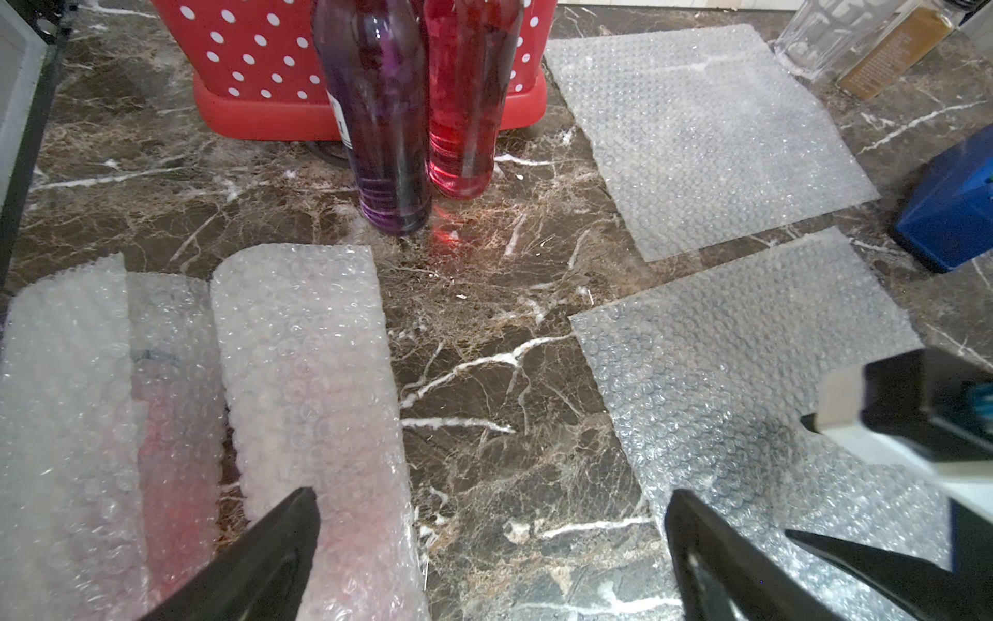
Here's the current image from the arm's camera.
Quick one: is the gripper right or left of the bottle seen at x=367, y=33 in the frame?
(a) left
(b) right
Answer: (b)
How should the gripper move laterally to line up with the white tag: to the right or to the left?
(a) left
(b) right
Answer: (a)
